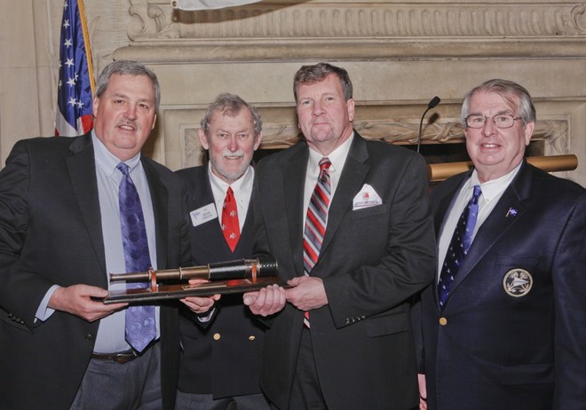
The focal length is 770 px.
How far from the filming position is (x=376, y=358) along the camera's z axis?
303 cm

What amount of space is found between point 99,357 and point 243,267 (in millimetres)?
642

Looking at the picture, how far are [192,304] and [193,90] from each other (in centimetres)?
217

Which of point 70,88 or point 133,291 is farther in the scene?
point 70,88

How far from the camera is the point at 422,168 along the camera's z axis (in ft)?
10.2

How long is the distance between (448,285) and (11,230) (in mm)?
1682

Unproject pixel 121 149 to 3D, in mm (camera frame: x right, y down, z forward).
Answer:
(-688, -222, 3072)

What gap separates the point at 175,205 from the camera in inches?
130

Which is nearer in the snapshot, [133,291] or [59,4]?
[133,291]

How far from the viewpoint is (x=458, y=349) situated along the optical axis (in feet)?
9.82

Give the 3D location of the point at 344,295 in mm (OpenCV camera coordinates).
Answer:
(197, 347, 2955)

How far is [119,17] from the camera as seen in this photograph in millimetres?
4914

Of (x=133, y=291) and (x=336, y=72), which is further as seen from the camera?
(x=336, y=72)

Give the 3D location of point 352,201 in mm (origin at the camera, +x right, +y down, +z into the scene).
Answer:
(236, -16, 3072)

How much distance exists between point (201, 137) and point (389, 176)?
1.15 metres

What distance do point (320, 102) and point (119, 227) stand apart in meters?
0.96

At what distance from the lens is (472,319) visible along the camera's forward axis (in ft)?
9.68

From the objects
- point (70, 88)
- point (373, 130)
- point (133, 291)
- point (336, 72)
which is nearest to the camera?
point (133, 291)

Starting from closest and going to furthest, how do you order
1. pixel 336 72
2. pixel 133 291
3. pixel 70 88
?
pixel 133 291 < pixel 336 72 < pixel 70 88

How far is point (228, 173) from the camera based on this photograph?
12.1 feet

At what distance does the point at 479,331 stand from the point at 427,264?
0.33 meters

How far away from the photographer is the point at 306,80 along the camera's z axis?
3178 millimetres

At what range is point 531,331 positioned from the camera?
2.89 m
